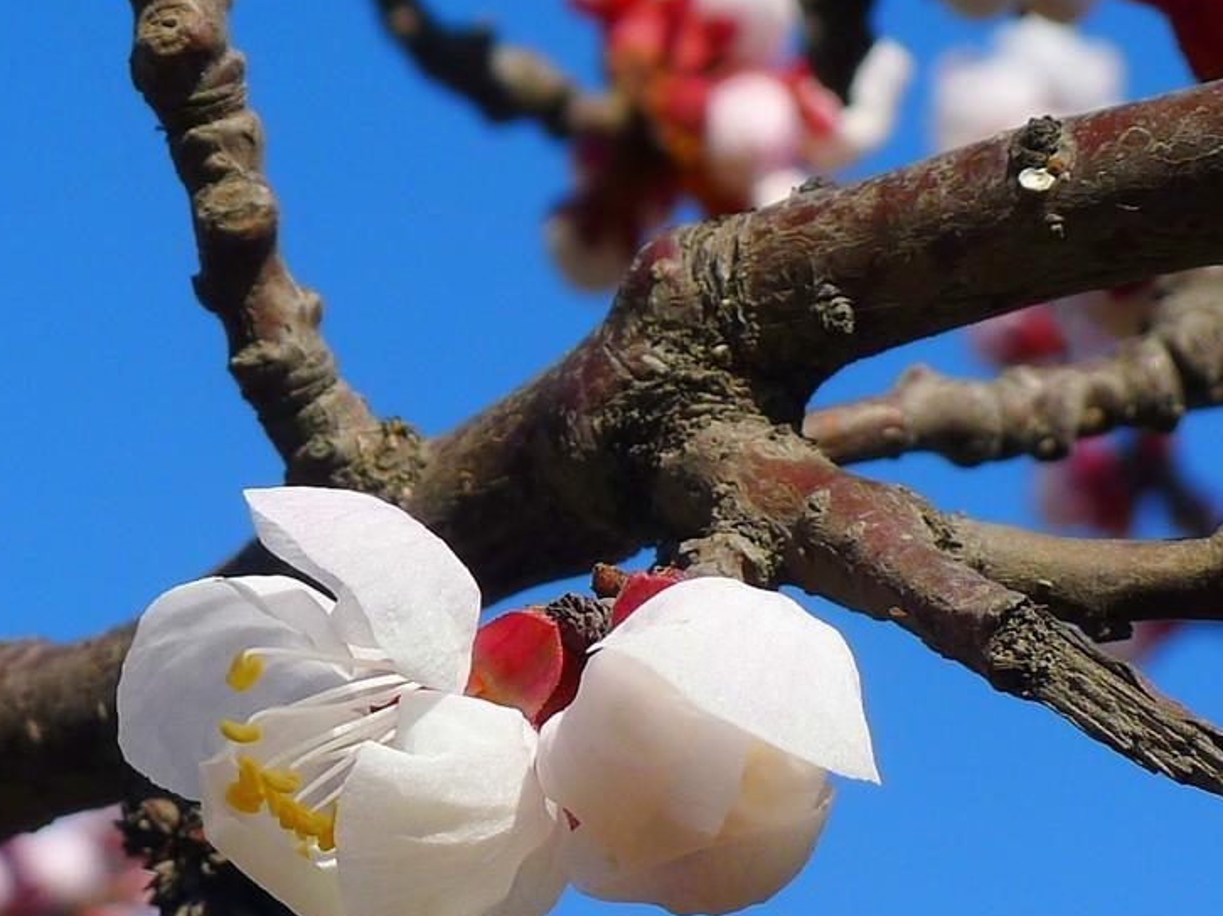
Estimate depth: the white petal at <755, 669>. [inches]
5.8
How long do you think the white petal at <755, 669> is in inches?
0.5
